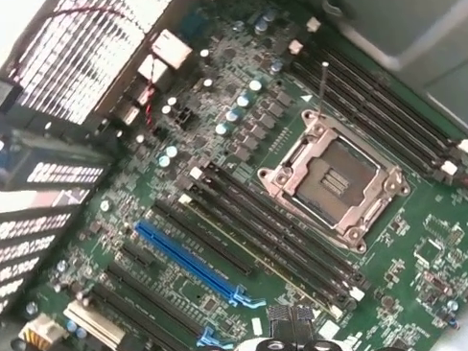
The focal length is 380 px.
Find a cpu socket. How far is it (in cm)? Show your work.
Pixel: (334, 181)
Edges: (291, 148), (378, 215)
Apparent span = sqrt((378 - 291)^2 + (215 - 148)^2) = 110 px
True span ≈ 8.5 cm
Distance from the camera = focal length * true span / apparent span = 380 * 8.5 / 110 = 29.4 cm
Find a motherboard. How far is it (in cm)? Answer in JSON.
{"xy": [287, 176], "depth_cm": 28.8}
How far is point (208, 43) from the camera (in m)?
0.29
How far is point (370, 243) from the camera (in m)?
0.30
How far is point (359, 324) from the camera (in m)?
0.30
